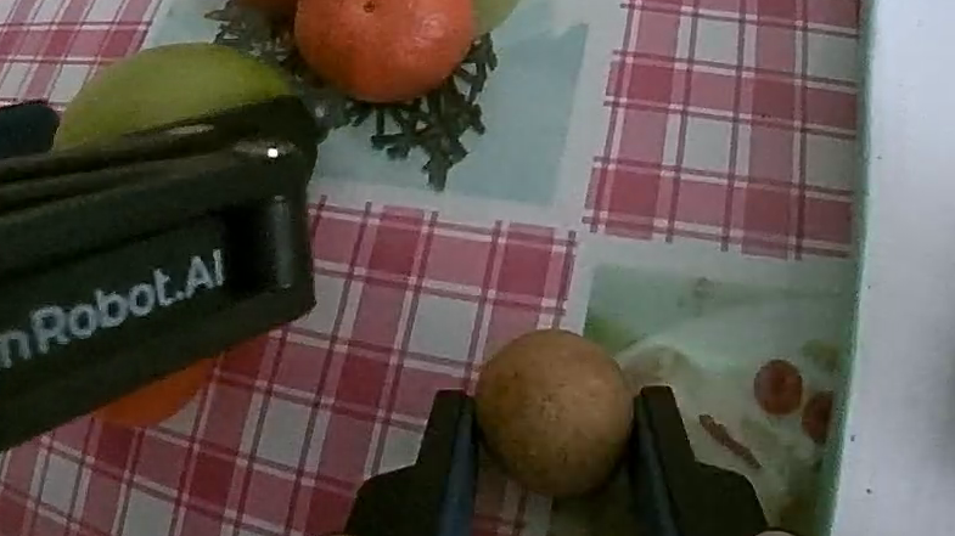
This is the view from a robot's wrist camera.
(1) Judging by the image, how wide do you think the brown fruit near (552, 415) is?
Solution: 24 mm, roughly.
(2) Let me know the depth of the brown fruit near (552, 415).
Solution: Roughly 108 mm from the viewpoint.
